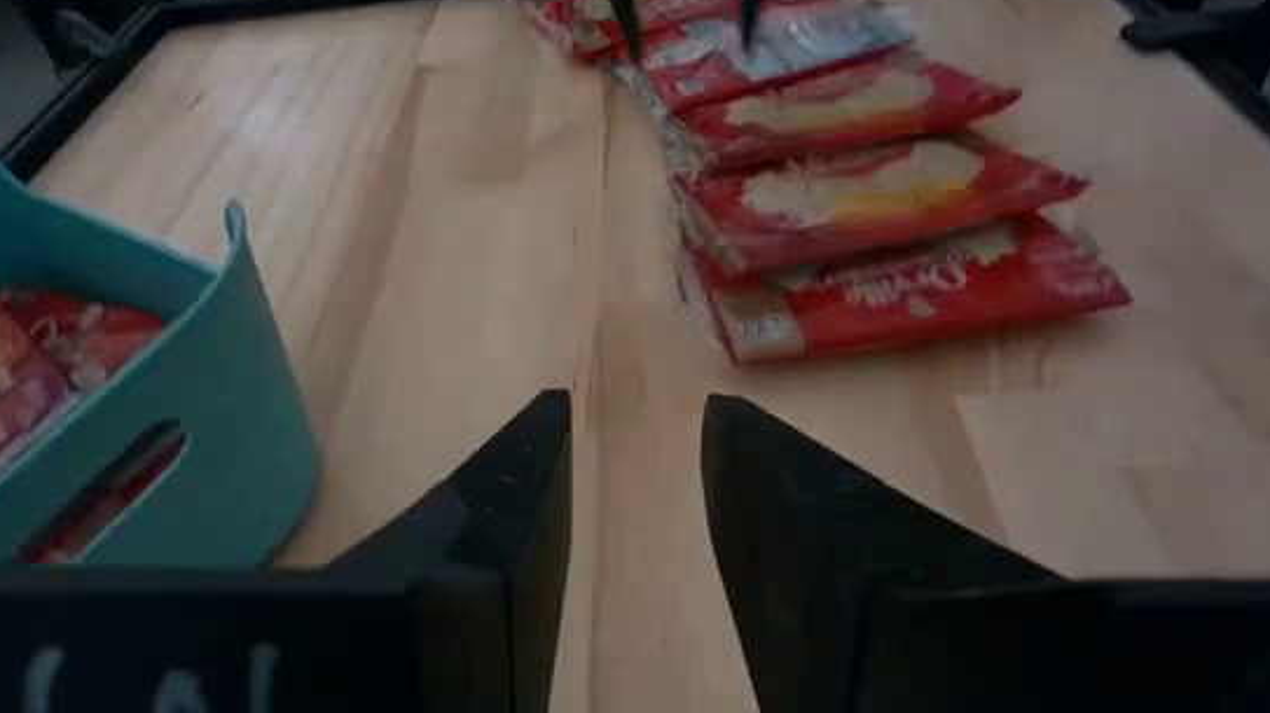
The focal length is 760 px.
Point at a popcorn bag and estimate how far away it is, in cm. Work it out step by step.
Pixel: (819, 209)
Edge pixels: (685, 229), (1060, 173)
Size in the image = sqrt((1060 - 685)^2 + (229 - 173)^2) = 379 px
Real size: about 16.6 cm
Distance = focal length * real size / size in the image = 760 * 16.6 / 379 = 33.3 cm
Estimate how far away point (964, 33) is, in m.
0.472
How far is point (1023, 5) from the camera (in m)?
0.490
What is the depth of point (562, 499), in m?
0.088
